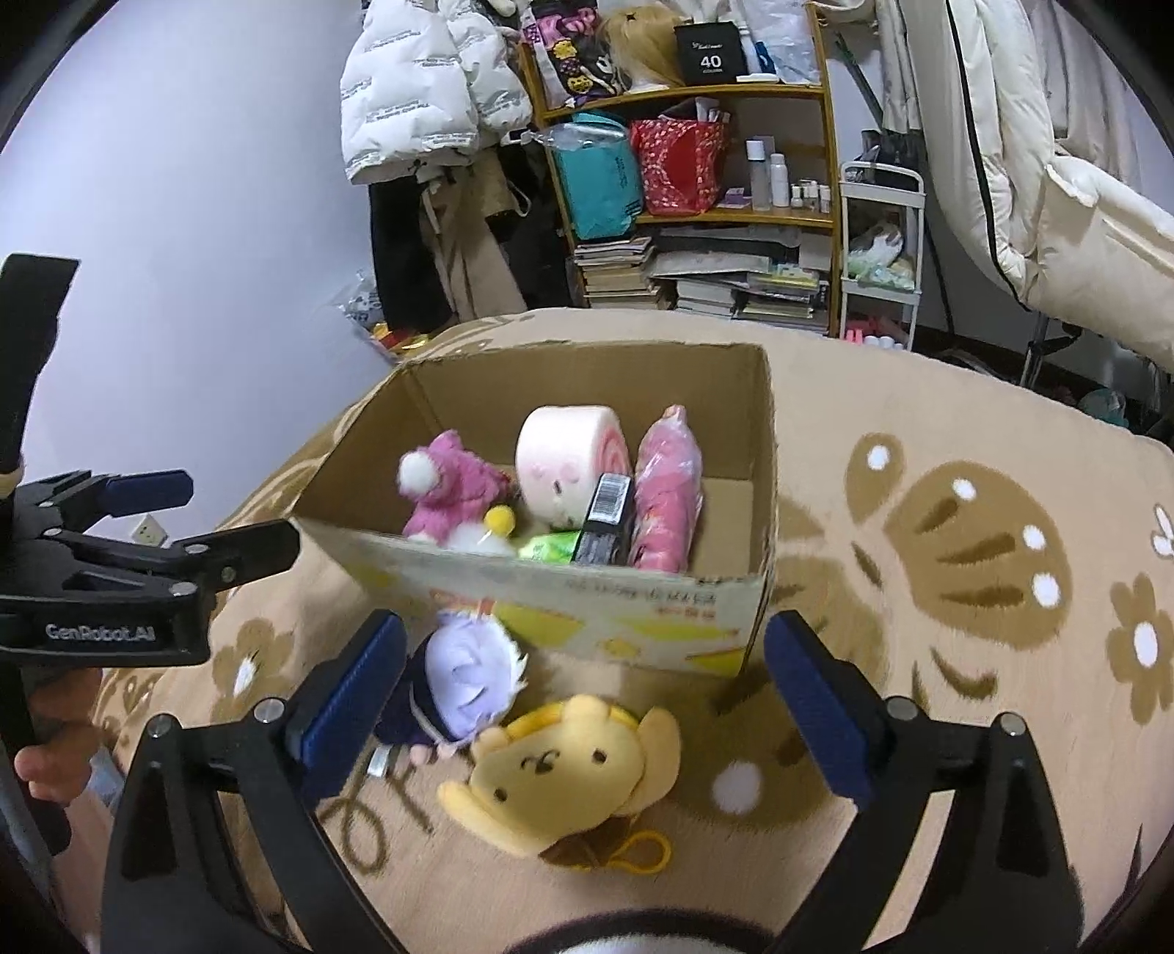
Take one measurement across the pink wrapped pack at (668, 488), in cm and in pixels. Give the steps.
Real size ≈ 3.4 cm
Opposite edges: (635, 486), (701, 491)
Size in the image = √((701 - 635)² + (491 - 486)²) = 66 px
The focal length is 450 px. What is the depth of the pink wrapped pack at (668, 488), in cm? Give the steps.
Distance = focal length · real size / size in the image = 450 · 3.4 / 66 = 23.2 cm
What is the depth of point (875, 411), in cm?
33.1
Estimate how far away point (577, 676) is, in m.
0.24
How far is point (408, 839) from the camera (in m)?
0.18
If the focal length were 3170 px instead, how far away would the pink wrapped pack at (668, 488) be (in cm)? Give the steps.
Distance = focal length · real size / size in the image = 3170 · 3.4 / 66 = 163.3 cm
